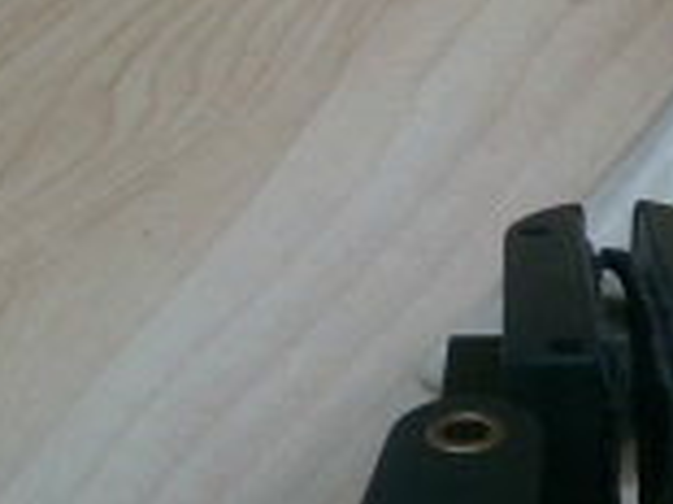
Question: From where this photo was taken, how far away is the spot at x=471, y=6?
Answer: 19.3 centimeters

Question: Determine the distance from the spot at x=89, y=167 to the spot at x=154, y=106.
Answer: 1.7 centimeters

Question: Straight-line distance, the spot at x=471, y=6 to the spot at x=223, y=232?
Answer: 6.8 centimeters

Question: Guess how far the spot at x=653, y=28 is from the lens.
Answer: 18.4 centimeters

